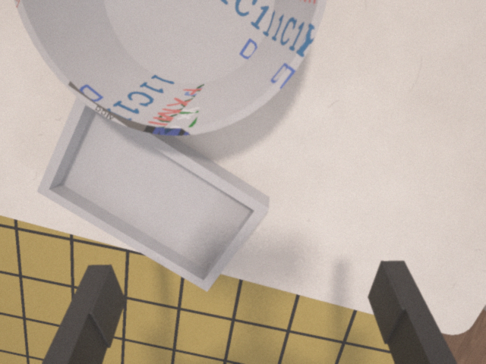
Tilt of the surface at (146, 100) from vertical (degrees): 26
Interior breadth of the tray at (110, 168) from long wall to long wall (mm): 51
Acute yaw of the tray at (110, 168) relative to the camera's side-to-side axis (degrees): 32
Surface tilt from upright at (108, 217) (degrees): 1
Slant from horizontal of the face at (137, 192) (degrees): 0
